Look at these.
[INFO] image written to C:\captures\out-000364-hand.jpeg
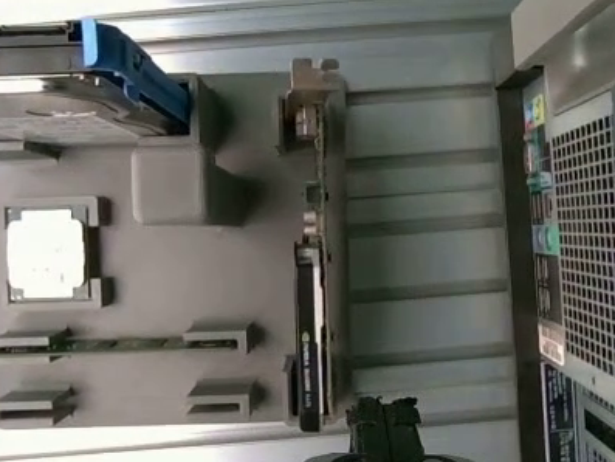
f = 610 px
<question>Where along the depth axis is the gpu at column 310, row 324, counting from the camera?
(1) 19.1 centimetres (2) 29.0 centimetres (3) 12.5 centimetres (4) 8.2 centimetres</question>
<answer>(2) 29.0 centimetres</answer>
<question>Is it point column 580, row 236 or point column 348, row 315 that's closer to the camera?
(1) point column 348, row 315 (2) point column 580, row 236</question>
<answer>(2) point column 580, row 236</answer>
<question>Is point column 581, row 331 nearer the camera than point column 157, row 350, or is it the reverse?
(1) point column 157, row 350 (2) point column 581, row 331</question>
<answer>(2) point column 581, row 331</answer>
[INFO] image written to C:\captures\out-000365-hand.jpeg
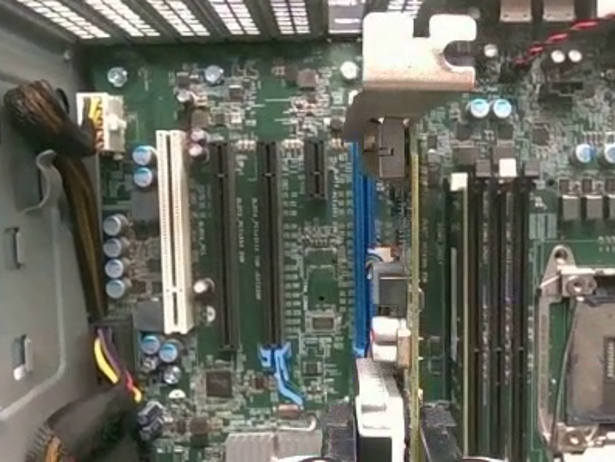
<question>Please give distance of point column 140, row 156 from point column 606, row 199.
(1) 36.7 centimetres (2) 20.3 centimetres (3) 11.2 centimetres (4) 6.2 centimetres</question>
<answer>(2) 20.3 centimetres</answer>
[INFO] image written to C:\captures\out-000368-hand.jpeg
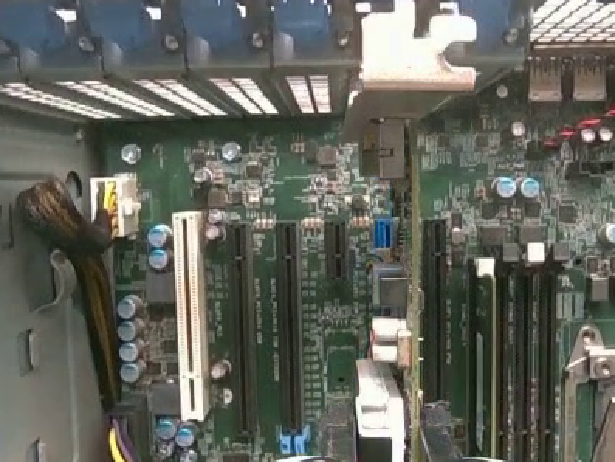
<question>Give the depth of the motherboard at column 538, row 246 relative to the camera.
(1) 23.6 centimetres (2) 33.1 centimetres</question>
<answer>(1) 23.6 centimetres</answer>
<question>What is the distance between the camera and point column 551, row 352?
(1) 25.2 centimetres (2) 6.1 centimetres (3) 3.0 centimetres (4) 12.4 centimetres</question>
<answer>(1) 25.2 centimetres</answer>
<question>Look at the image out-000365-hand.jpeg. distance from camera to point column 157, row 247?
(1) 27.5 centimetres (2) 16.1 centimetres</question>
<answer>(1) 27.5 centimetres</answer>
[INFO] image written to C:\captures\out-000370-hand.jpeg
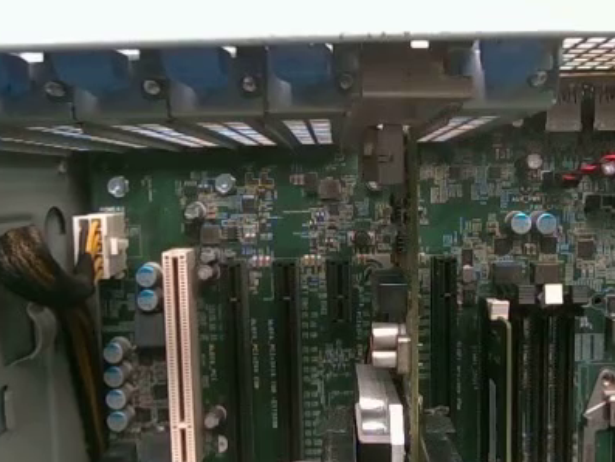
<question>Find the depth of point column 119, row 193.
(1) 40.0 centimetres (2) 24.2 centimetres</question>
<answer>(2) 24.2 centimetres</answer>
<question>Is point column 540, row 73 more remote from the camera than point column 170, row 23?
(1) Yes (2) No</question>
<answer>(1) Yes</answer>
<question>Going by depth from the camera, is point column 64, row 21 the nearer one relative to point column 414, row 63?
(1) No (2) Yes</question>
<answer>(2) Yes</answer>
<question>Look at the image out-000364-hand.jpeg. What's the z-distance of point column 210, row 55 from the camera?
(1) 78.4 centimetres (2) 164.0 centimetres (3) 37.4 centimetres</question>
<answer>(3) 37.4 centimetres</answer>
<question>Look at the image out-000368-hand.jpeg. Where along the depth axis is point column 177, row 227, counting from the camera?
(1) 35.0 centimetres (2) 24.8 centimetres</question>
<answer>(2) 24.8 centimetres</answer>
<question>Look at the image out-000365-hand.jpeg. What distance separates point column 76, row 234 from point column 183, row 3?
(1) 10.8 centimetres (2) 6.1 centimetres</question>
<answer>(1) 10.8 centimetres</answer>
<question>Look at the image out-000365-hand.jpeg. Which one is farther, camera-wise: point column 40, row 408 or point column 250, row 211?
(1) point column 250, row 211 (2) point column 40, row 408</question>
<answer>(1) point column 250, row 211</answer>
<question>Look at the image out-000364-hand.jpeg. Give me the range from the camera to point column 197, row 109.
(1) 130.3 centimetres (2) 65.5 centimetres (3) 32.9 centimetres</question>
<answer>(3) 32.9 centimetres</answer>
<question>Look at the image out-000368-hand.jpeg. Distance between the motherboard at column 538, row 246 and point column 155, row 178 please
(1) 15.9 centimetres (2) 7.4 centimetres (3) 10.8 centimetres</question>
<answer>(1) 15.9 centimetres</answer>
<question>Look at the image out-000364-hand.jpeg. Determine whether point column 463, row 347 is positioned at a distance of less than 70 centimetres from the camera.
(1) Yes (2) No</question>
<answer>(1) Yes</answer>
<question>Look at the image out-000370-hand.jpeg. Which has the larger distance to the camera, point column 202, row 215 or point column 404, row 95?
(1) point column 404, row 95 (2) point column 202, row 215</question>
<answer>(2) point column 202, row 215</answer>
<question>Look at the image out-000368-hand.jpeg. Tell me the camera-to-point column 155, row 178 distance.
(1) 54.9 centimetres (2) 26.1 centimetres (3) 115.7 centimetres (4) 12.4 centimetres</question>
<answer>(2) 26.1 centimetres</answer>
